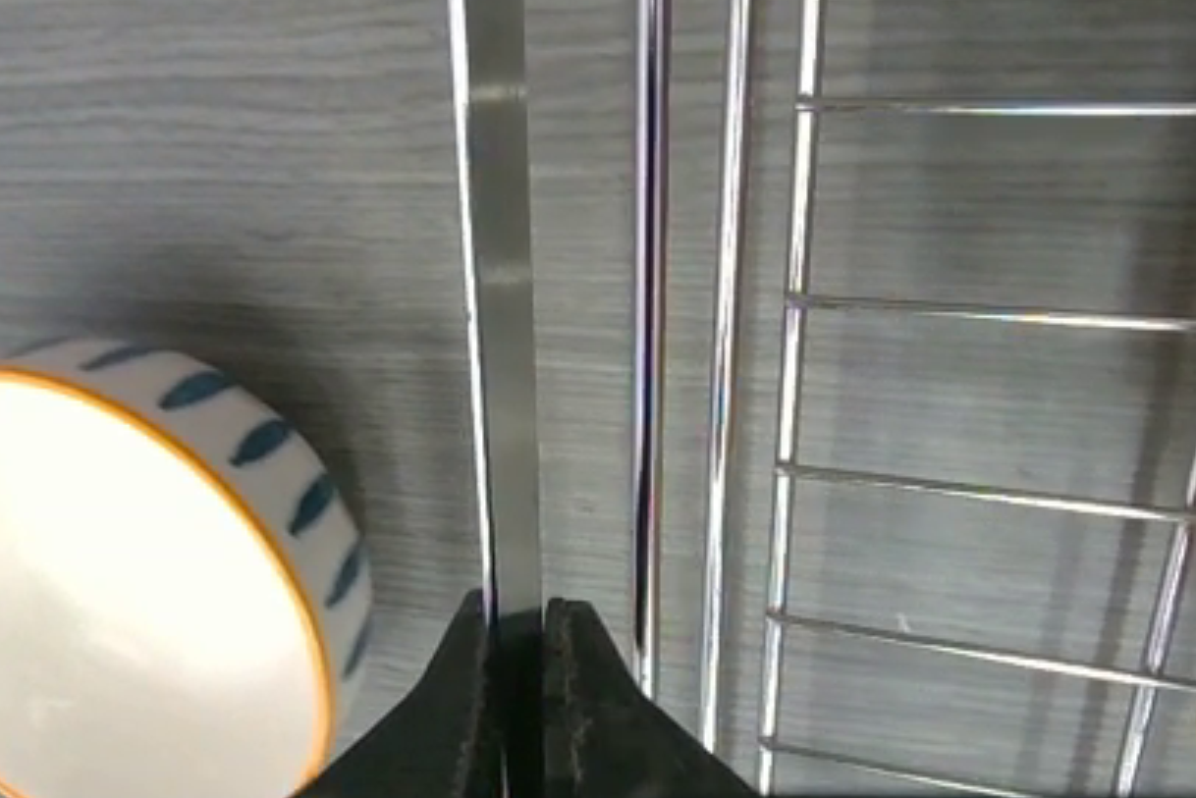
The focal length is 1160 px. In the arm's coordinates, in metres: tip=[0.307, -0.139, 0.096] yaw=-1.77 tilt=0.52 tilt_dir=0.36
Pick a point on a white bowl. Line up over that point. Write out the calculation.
White bowl: at (83, 613)
Going straight down, the gripper lands at: (662, 396)
Error right in the picture ≈ -0.126 m
Error up in the picture ≈ -0.058 m
Picture right, in the arm's axes = (cos(yaw), sin(yaw)) = (cos(-1.77), sin(-1.77)) = (-0.198, -0.980)
Picture up, in the arm's axes = (-sin(yaw), cos(yaw)) = (0.980, -0.198)
Move = error right × picture right + error up × picture up = -0.126 × (-0.198, -0.980) + (-0.058) × (0.980, -0.198) = (-0.032, 0.135) m
New position = tip + move = (0.307, -0.139) + (-0.032, 0.135) = (0.275, -0.004) m
Length of the move = √((-0.032)² + 0.135²) = 0.139 m
Already lined up (within 0.02 m)? 0.139 ≥ 0.02, so no
